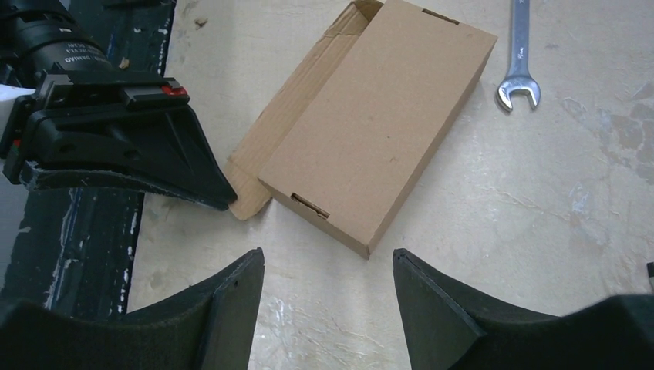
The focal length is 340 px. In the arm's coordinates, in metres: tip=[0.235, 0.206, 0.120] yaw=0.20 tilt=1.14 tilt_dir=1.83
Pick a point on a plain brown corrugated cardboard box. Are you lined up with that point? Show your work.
Plain brown corrugated cardboard box: pixel (337, 148)
Going straight down, the gripper lands at: (350, 270)
Gap right in the image ≈ -0.003 m
Gap up in the image ≈ 0.077 m
Image right, in the arm's axes = (cos(yaw), sin(yaw)) = (cos(0.20), sin(0.20)) = (0.980, 0.199)
Image up, in the arm's axes = (-sin(yaw), cos(yaw)) = (-0.199, 0.980)
Move = gap right * image right + gap up * image up = -0.003 * (0.980, 0.199) + 0.077 * (-0.199, 0.980) = (-0.018, 0.075) m
New position = tip + move = (0.235, 0.206) + (-0.018, 0.075) = (0.217, 0.281) m
Length of the move = sqrt((-0.018)^2 + 0.075^2) = 0.077 m
Lined up (within 0.02 m)? 0.077 >= 0.02, so no
